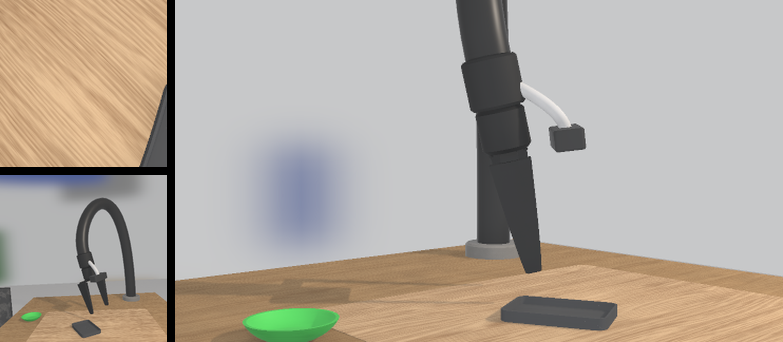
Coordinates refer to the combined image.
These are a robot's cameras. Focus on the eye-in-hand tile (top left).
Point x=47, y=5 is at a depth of 8in.
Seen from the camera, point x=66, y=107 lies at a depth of 7in.
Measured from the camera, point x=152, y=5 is 7in away.
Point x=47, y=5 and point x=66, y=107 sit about 4in from each other.
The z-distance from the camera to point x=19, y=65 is 7in.
